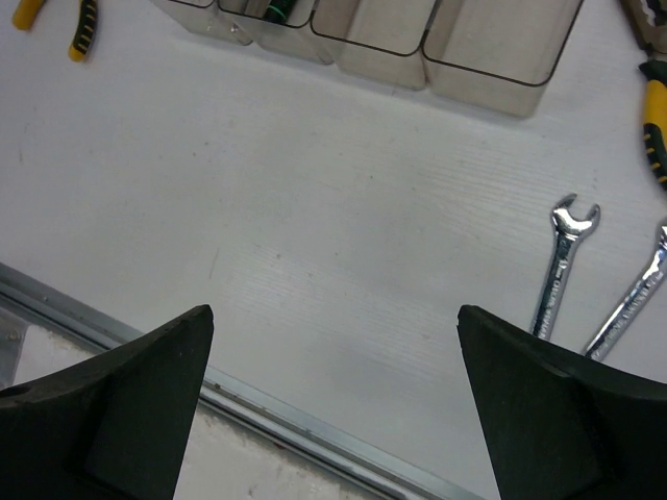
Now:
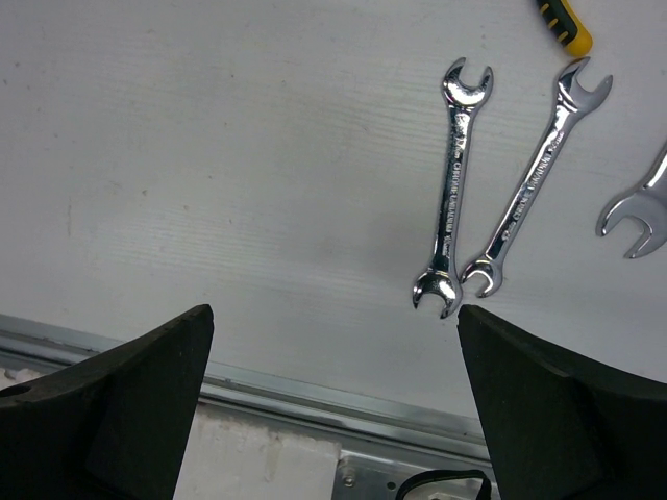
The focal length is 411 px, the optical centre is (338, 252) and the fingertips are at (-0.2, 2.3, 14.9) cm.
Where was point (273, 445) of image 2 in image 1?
out of view
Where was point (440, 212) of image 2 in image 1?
[535, 321]
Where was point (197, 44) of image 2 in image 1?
[348, 148]
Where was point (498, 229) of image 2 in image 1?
[589, 347]
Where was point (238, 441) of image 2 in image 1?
[310, 490]
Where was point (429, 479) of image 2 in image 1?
out of view
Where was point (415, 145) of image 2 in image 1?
[520, 259]
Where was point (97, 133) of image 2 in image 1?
[252, 203]
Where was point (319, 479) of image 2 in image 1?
out of view
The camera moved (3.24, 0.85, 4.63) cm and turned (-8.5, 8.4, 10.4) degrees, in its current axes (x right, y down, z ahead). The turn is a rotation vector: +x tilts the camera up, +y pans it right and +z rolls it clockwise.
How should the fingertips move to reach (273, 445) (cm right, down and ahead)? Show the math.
Same point in image 1: out of view, so can't triangulate
Depth by eye ≈ 29.5 cm
Right of the camera = (x - centre x) · depth / focal length = (273 - 338) · 29.5 / 411 = -4.7 cm
Down from the camera = (y - centre y) · depth / focal length = (445 - 252) · 29.5 / 411 = 13.9 cm
From the fingertips = (right, down, depth) - fingertips = (-4.7, 13.9, 29.5) - (-0.2, 2.3, 14.9) = (-4.5, 11.6, 14.6) cm
If I closed now, would that point be between the fingertips? no
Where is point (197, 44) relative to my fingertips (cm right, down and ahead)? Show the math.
Same point in image 1: (348, 148)
Lens distortion: small
Without the rotation = (348, 148) rotated by (8.5, -8.4, -10.4) degrees = (261, 84)
Disparity in x = 261 - 197 = 64 px
Pixels from centre = 261 - 338 = -77 px
Depth = (focal length · move right - pixels from centre · move ahead) / disparity = (411 · 3.24 - (-77) · 4.63) / 64 = (1331.64 - (-356.51)) / 64 = 1688.15 / 64 = 26.4 cm
Right of the camera ≈ -9.2 cm
Down from the camera ≈ -13.6 cm
From the fingertips = (right, down, depth) - fingertips = (-9.2, -13.6, 26.4) - (-0.2, 2.3, 14.9) = (-9.0, -15.9, 11.5) cm
If I closed now, would that point be between the fingertips? no
